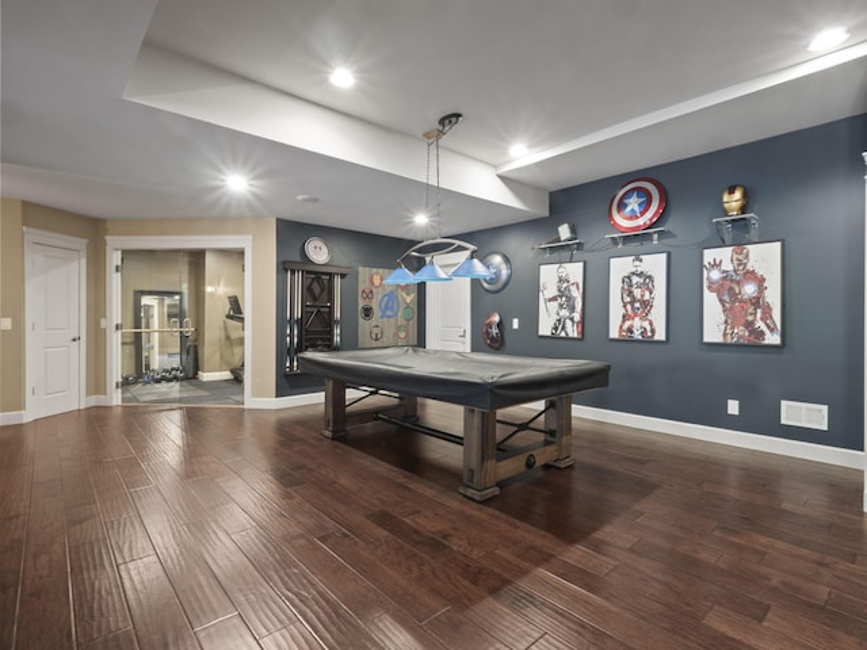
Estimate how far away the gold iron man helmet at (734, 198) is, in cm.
376.6
